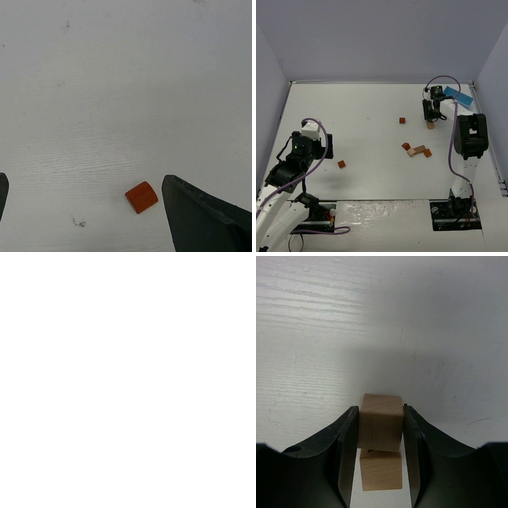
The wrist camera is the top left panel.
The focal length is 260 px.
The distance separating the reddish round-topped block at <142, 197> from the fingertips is 17.4cm.
